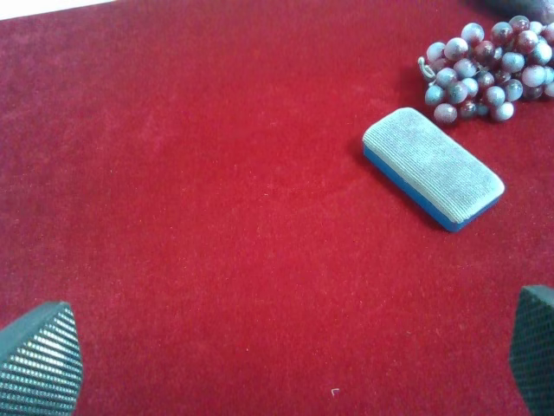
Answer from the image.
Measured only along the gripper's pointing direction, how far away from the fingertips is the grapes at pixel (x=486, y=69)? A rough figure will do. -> 37cm
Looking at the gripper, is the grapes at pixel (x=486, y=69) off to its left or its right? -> Right
